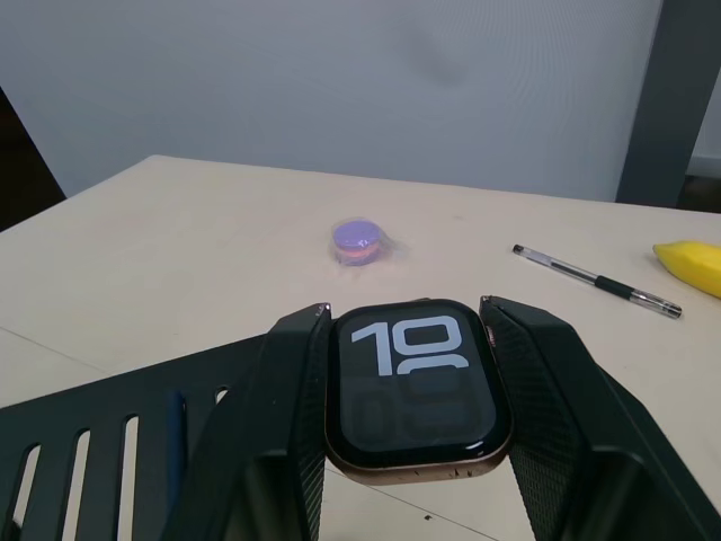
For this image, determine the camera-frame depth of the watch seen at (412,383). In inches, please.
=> Depth: 3 in.
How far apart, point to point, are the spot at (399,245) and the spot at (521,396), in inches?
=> ~16 in
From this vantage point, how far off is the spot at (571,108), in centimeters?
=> It's roughly 67 cm from the lens.
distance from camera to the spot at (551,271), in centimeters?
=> 43 cm or so.
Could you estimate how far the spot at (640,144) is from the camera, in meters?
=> I'd say 0.63 m.
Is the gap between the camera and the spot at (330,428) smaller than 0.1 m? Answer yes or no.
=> yes
